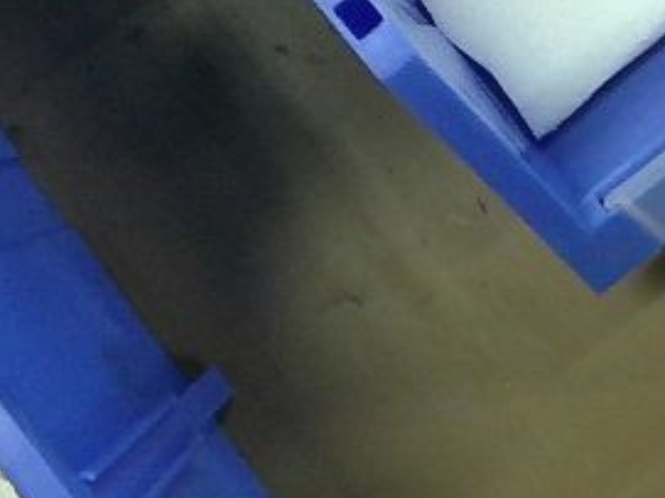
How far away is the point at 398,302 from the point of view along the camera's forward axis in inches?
15.97

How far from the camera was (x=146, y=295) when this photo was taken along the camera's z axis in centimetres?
41.8

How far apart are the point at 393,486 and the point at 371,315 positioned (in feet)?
0.210

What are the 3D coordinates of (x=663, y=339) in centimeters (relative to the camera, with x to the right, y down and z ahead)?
(11.6, 3.2, 39.0)

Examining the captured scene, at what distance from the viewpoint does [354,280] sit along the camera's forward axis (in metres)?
0.407

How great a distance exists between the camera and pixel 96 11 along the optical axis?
40.7cm

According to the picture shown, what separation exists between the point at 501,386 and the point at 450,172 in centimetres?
7.9

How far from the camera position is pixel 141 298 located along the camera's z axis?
0.419m

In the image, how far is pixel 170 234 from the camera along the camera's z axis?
1.365 ft

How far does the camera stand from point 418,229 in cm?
40.1

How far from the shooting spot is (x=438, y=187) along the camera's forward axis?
39.7cm

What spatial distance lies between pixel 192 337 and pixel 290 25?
0.383ft

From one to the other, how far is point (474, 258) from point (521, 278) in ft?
0.059

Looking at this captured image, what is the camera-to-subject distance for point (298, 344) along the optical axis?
414 millimetres

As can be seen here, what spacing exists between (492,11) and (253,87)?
0.100m

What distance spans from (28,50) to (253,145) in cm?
8.5

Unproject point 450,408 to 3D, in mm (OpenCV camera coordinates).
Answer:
(42, 57, 408)

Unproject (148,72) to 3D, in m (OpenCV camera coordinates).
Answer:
(-0.064, -0.062, 0.408)
